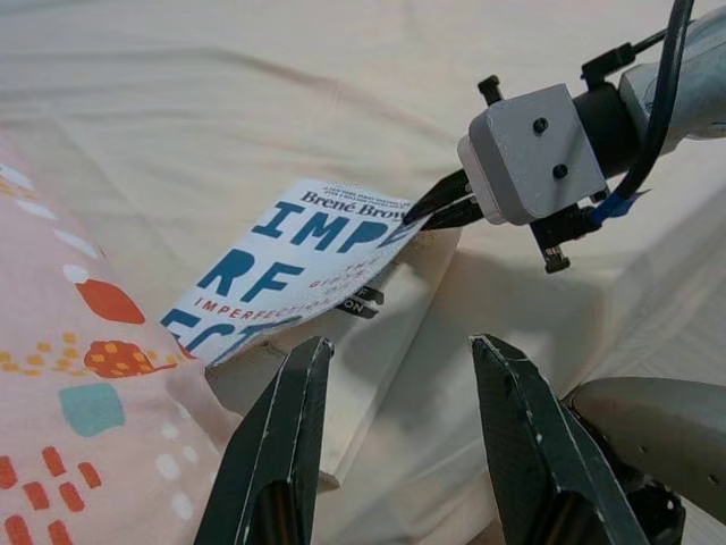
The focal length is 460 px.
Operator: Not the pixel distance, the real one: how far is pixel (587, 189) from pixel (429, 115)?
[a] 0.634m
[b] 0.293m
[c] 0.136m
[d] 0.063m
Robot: [b]
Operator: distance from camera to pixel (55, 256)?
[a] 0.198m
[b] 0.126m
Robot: [a]
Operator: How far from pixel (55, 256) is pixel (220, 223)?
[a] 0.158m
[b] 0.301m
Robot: [a]
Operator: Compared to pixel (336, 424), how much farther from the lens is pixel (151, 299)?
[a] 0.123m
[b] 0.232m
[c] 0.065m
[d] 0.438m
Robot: [c]
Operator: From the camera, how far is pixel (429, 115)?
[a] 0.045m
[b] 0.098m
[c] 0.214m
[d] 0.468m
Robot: [d]
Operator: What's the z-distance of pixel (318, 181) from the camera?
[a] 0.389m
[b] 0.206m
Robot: [a]
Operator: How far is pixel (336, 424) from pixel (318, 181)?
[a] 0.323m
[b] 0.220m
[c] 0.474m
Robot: [b]
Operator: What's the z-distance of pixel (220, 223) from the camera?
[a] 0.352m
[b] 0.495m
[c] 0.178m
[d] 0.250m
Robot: [a]
